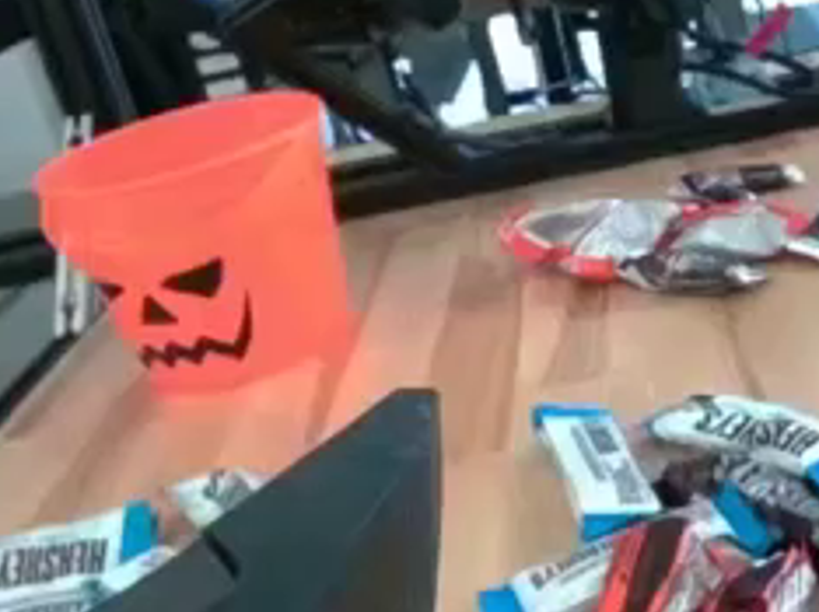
For a 20 cm opening, is the orange basket narrow enough? Answer: Yes
Work out how far the orange basket is from the camera's viewpoint. (Unit: centimeters) Answer: 51.9 cm
